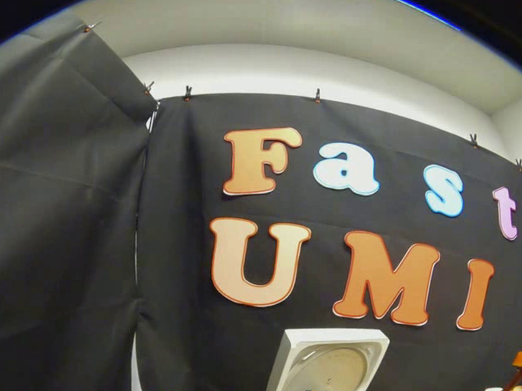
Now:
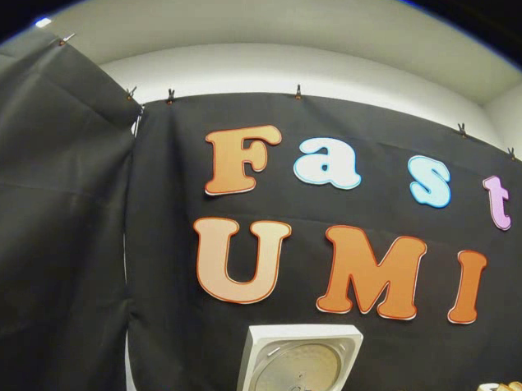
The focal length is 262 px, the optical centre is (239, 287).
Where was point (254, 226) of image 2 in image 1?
[273, 228]
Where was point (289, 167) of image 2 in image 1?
[309, 170]
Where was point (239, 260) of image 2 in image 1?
[257, 263]
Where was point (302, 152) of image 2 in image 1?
[321, 156]
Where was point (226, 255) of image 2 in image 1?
[243, 257]
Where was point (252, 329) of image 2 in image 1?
[288, 333]
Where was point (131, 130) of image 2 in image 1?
[147, 125]
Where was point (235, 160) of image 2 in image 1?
[255, 161]
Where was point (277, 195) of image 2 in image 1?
[296, 198]
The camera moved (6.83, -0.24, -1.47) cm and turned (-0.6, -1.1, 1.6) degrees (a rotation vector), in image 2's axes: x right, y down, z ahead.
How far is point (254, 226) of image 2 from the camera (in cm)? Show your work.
Match in image 1: (273, 228)
Lens distortion: too large to triangulate
Depth by eye ≈ 83.0 cm
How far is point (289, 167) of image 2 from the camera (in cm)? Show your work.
Match in image 1: (309, 170)
Lens distortion: too large to triangulate
Depth by eye ≈ 79.1 cm
